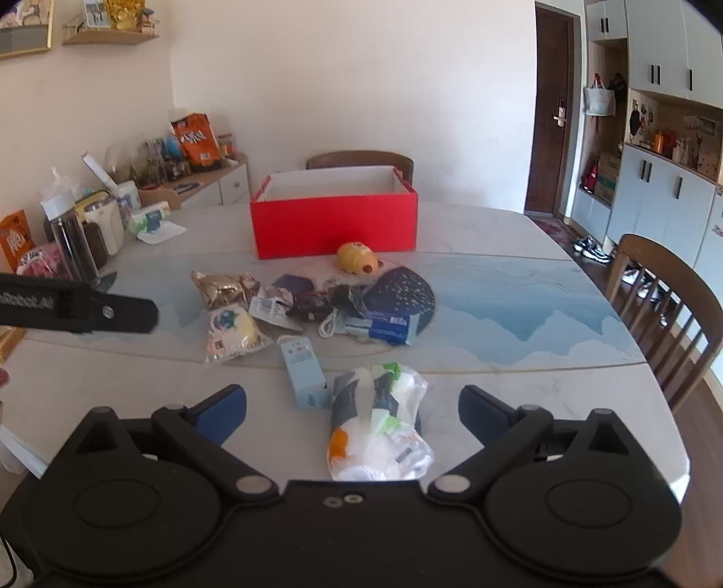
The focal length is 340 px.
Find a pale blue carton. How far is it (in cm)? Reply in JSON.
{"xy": [303, 369], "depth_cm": 31.7}
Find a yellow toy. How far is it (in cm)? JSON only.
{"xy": [357, 259], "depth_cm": 48.4}
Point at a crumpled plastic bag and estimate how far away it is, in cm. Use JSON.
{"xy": [379, 421], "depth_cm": 24.2}
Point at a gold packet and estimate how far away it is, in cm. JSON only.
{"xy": [222, 285], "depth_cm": 42.4}
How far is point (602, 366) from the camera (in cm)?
33.2
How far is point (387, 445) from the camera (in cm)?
23.3
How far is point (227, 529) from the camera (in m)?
0.044
